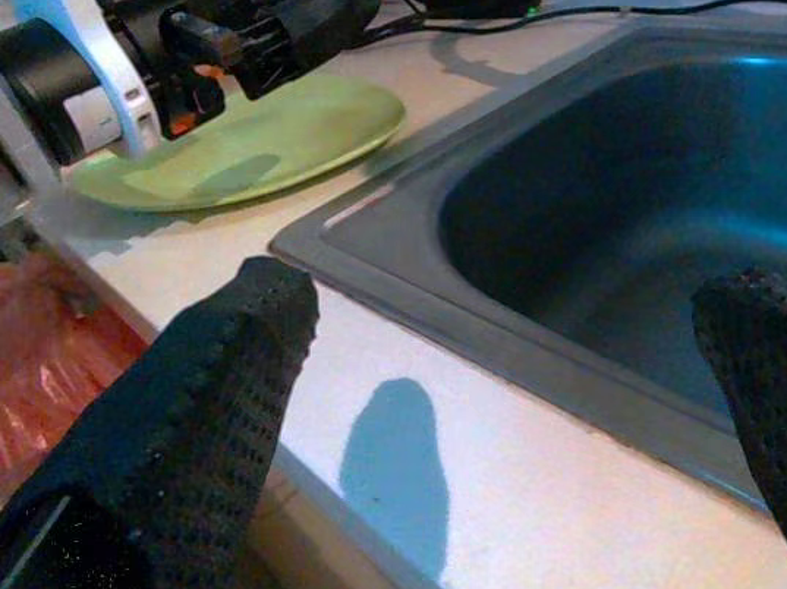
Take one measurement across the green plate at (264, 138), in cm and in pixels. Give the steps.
Real size ≈ 21.9 cm
Edges: (89, 197), (394, 96)
Size in pixels = √((394 − 89)² + (197 − 96)²) = 321 px
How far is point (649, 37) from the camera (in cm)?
51.5
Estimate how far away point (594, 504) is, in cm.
16.8
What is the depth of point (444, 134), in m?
0.411
